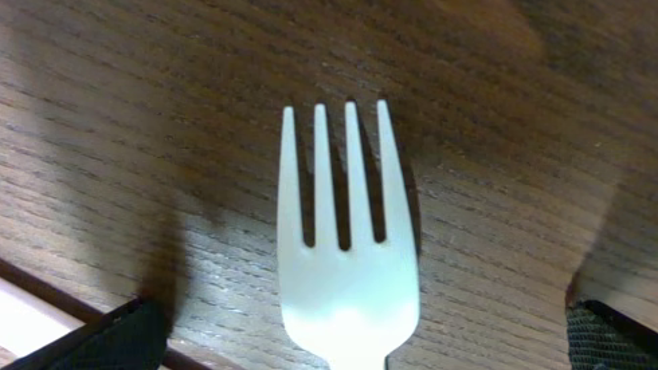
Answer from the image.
(1) How far does pixel (490, 109) lie from the point of view of this shot?
Solution: 7.3 cm
(2) What is the distance between the camera and pixel (414, 63)?
Solution: 7.0 cm
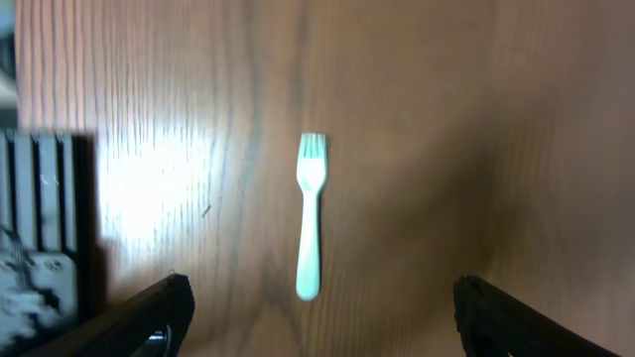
(3) How far does pixel (243, 51) lie from the point of view of this shot?
Solution: 29.8 cm
(4) What is the distance between the camera and pixel (491, 278)?
Solution: 33.3 cm
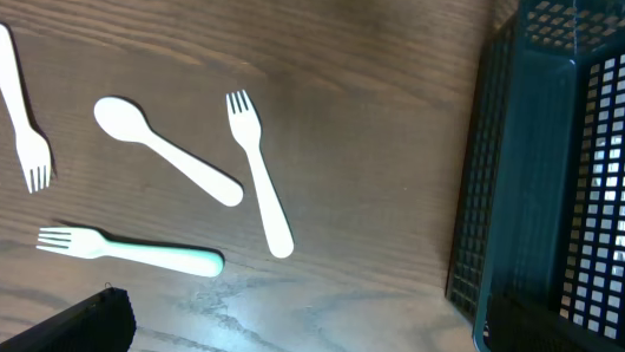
(5) How far does pixel (109, 256) lie from the point of view of this shot?
Solution: 34.3 cm
(6) What is the distance between the camera and pixel (451, 31)?
Solution: 38.3 cm
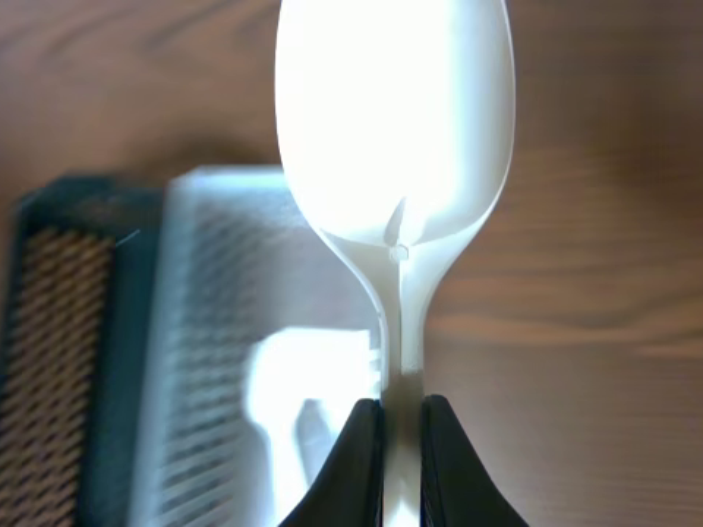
(7) How far does pixel (607, 151) lie from the point of view of this shot?
Solution: 30.1 cm
(8) What is the distance between the camera and pixel (643, 138)?
Solution: 29.4 cm
